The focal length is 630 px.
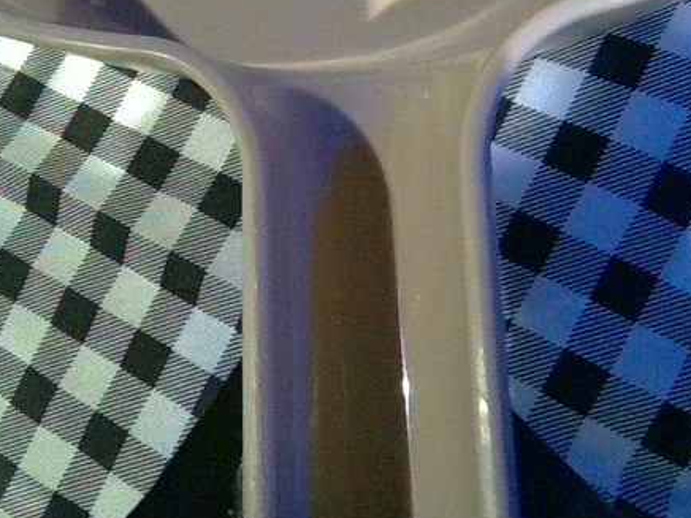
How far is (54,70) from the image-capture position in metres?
0.148

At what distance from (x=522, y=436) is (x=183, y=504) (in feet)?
0.134

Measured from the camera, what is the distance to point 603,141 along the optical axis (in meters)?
0.132

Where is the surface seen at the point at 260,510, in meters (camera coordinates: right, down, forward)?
(-0.009, 0.027, 0.069)

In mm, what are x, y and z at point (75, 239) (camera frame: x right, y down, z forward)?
(-63, -4, 144)

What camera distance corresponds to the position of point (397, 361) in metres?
0.085

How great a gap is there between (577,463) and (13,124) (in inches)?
5.85

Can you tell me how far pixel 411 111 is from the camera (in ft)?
0.297

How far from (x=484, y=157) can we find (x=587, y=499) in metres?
0.039

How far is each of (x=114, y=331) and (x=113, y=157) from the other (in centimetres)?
4.1

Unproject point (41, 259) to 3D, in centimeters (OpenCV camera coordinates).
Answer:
(-7.2, 0.0, 14.5)

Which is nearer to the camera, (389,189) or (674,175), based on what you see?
(389,189)

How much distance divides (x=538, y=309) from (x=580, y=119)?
4.0cm

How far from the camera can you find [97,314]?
0.142 metres

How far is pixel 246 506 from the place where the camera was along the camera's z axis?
0.067 metres

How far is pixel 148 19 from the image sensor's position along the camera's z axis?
139 mm

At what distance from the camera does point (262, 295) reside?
0.242 feet

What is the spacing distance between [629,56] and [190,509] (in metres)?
0.121

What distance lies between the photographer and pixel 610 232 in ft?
0.431

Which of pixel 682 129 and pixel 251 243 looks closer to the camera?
pixel 251 243

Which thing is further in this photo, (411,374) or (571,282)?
(571,282)
